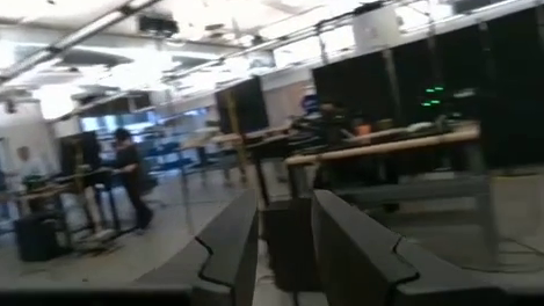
Prompt: Estimate how far from the lens the point at 116,268 is. In meters, please. Round it. Leave out the unit.
Response: 3.5

Prompt: Let me know the depth of the point at 306,187. In meters, please. Round it. Leave out the unit.
Response: 2.9

Prompt: depth of the point at 48,267
In meters, please. Round it. Leave out the unit.
Response: 3.9

Prompt: How far is the point at 11,279 from where the picture was taken, in meters? Round it. Leave out the unit.
Response: 3.7

